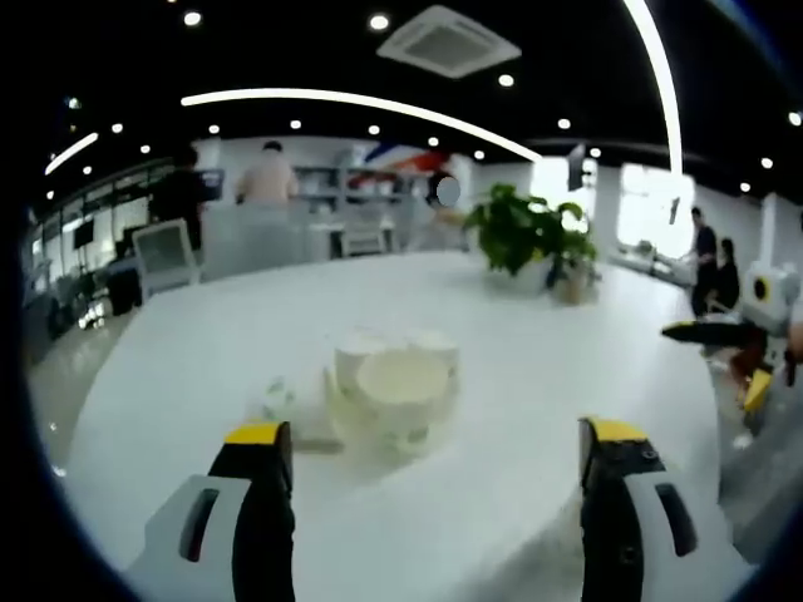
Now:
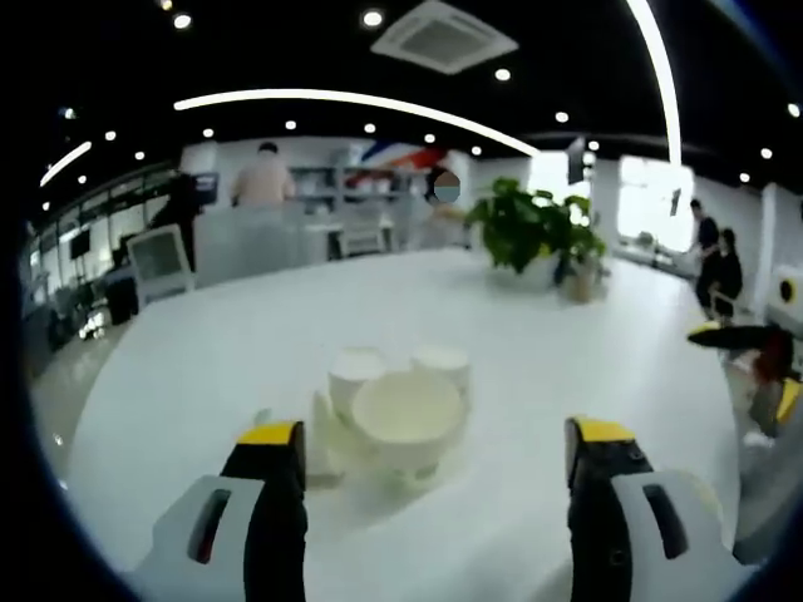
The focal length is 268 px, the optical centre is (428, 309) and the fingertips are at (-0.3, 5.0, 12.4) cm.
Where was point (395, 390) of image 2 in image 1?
[394, 365]
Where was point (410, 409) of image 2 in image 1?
[406, 378]
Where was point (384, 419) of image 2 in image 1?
[384, 387]
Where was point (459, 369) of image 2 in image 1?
[449, 351]
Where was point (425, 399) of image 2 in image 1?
[419, 372]
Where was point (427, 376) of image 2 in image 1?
[420, 355]
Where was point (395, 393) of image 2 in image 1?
[394, 367]
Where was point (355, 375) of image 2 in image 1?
[360, 350]
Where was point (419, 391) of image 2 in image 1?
[414, 367]
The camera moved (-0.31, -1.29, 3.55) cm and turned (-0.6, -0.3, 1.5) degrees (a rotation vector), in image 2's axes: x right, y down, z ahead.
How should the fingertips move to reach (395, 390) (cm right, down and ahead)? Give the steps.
Same point in image 1: (394, 365)
Lens distortion: too large to triangulate
Depth by eye ≈ 18.3 cm
Right of the camera ≈ -2.3 cm
Down from the camera ≈ 5.8 cm
From the fingertips = (right, down, depth) − fingertips = (-2.3, 5.8, 18.3) − (-0.3, 5.0, 12.4) = (-2.0, 0.8, 5.9) cm
Would closing now pinch that exact spot? no
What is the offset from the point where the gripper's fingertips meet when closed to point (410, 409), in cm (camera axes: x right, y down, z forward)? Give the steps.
Same point in image 1: (406, 378)
Lens distortion: too large to triangulate
Depth by eye ≈ 16.7 cm
Right of the camera ≈ -1.2 cm
Down from the camera ≈ 6.6 cm
From the fingertips = (right, down, depth) − fingertips = (-1.2, 6.6, 16.7) − (-0.3, 5.0, 12.4) = (-0.9, 1.6, 4.3) cm
Would closing now pinch that exact spot? no
